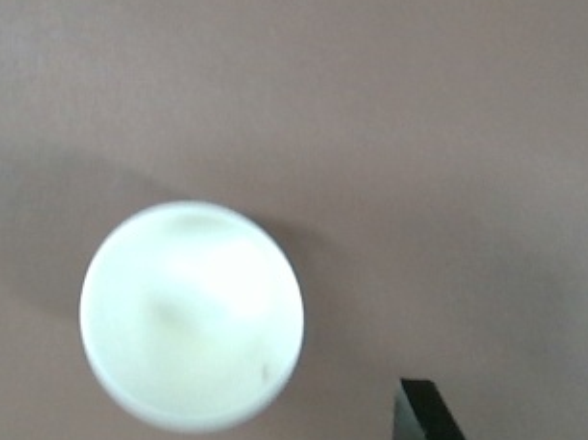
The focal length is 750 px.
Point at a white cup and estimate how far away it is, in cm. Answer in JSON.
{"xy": [191, 312], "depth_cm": 27.5}
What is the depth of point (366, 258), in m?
0.34
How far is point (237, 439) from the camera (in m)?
0.34
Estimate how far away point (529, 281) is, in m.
0.34
